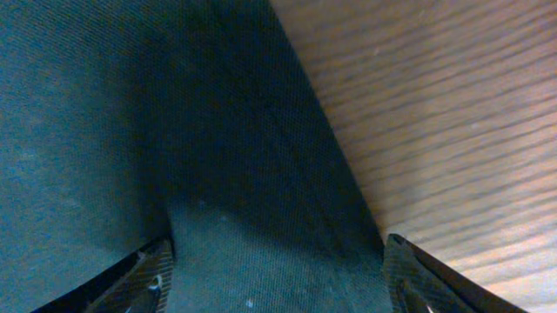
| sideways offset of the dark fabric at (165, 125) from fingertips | 3.4 cm to the left |
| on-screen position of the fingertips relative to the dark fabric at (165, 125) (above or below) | below |
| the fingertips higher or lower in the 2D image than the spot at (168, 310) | higher |
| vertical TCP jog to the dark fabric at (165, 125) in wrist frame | 4.3 cm up |
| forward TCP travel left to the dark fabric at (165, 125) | 1.2 cm |
